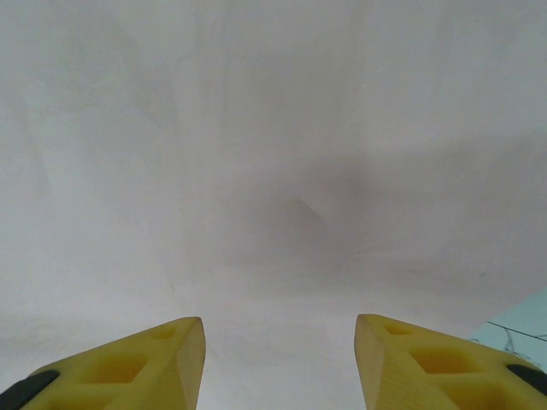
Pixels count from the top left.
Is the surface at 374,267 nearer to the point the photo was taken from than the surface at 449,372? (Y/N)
N
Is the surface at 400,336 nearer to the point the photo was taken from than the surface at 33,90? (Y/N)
Y
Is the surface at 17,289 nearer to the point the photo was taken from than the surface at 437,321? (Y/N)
N
